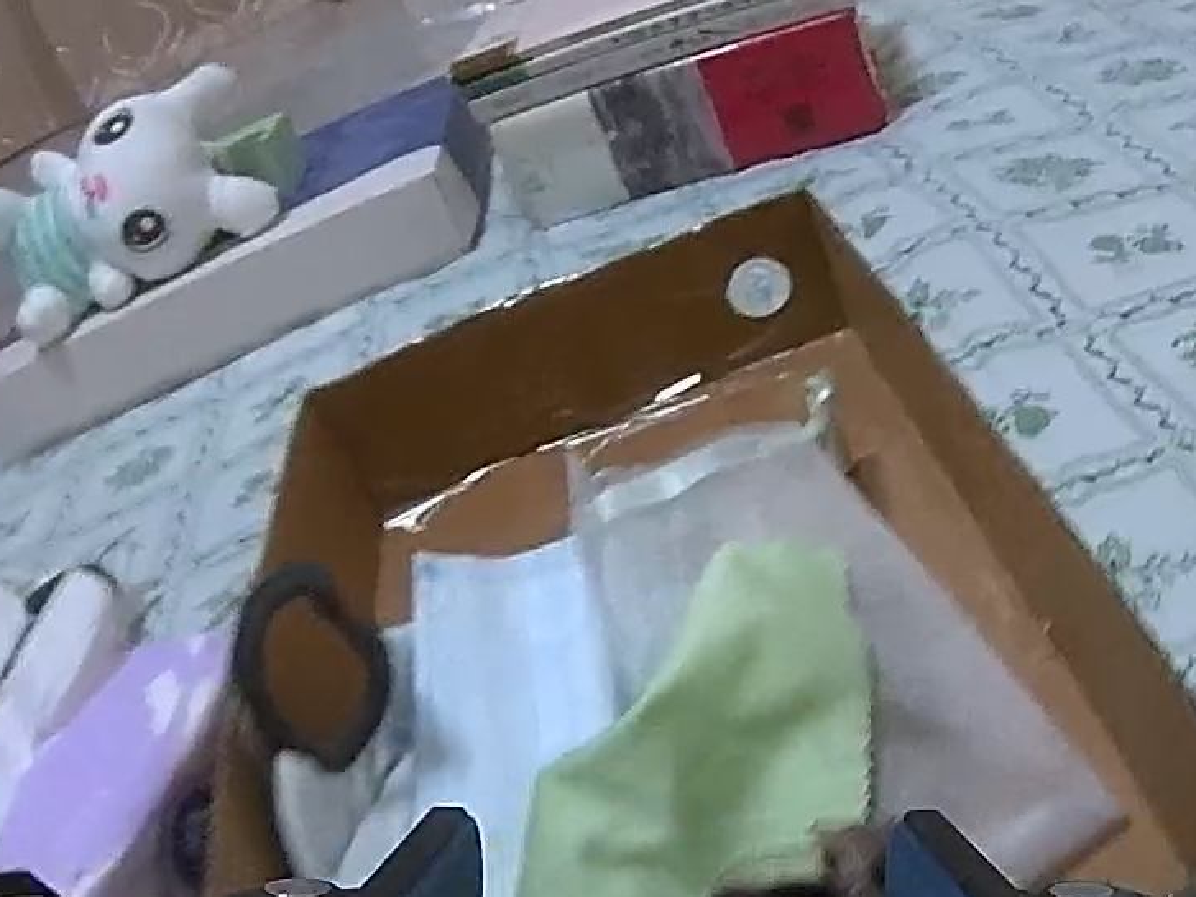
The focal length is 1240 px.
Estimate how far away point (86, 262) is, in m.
0.684
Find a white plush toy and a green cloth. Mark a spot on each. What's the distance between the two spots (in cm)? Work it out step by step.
White plush toy: pixel (115, 217), depth ~ 66.5 cm
Green cloth: pixel (718, 781), depth ~ 27.3 cm
Gap in the image plane ~ 42.5 cm
Depth gap = 66.5 - 27.3 = 39.2 cm
Total distance = sqrt(gap in the image plane**2 + depth gap**2) = sqrt(42.5**2 + 39.2**2) = 57.8 cm
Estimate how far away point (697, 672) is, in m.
0.283
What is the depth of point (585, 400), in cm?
48.4
